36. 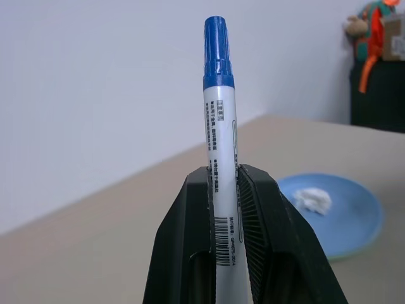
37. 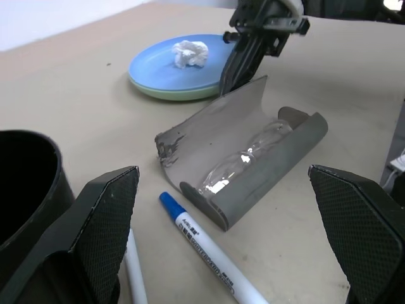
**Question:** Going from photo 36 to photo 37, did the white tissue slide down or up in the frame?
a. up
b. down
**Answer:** a

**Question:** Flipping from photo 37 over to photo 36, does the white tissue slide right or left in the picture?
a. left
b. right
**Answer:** b

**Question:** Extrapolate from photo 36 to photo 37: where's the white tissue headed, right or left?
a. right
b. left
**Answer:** b

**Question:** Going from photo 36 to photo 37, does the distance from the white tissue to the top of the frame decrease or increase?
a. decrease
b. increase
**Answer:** a

